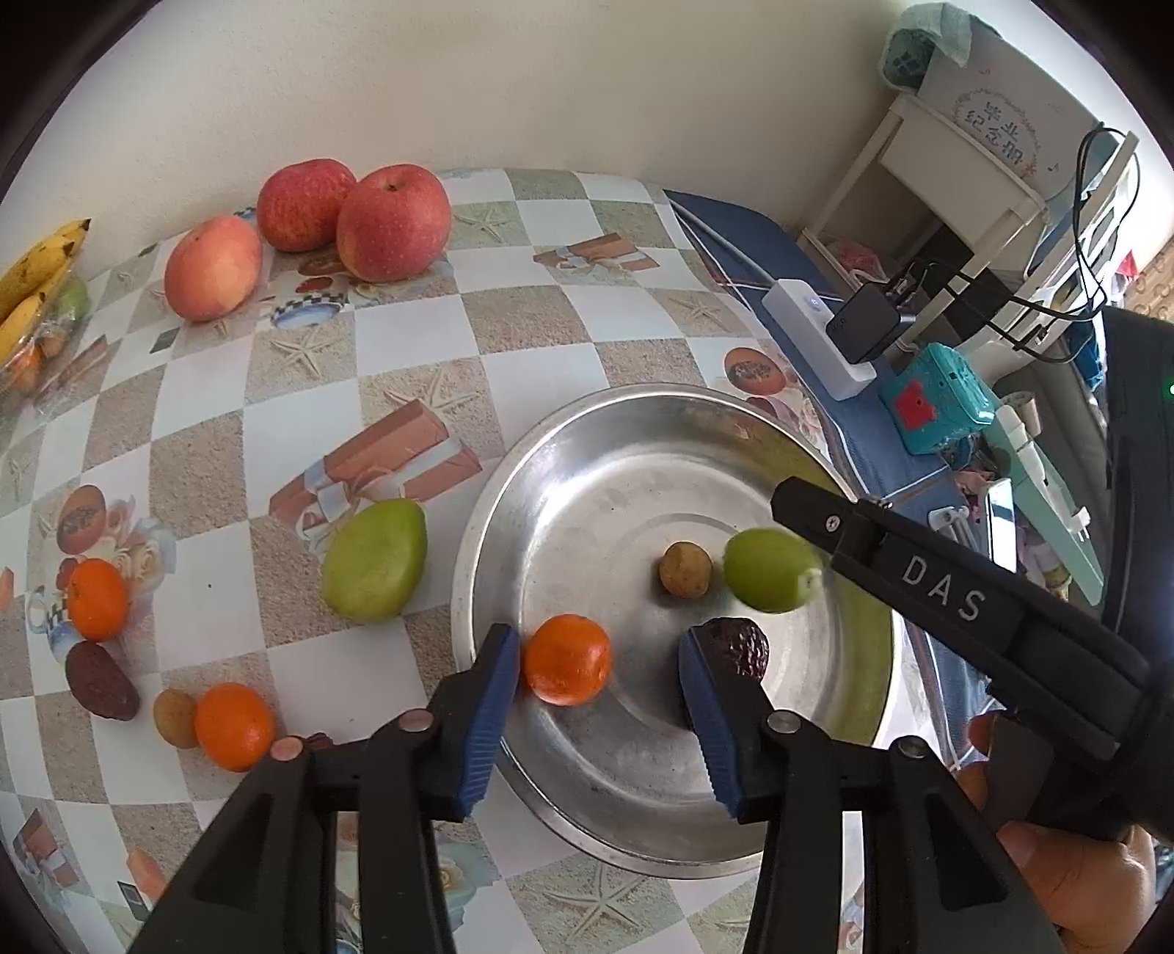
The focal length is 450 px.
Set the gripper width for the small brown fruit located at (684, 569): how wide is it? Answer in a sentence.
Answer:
It measures about 0.026 m.
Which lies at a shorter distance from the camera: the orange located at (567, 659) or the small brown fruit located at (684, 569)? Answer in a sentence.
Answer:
Pretty sure it's the orange.
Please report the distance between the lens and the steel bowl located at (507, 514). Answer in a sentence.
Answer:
It's about 0.178 m away.
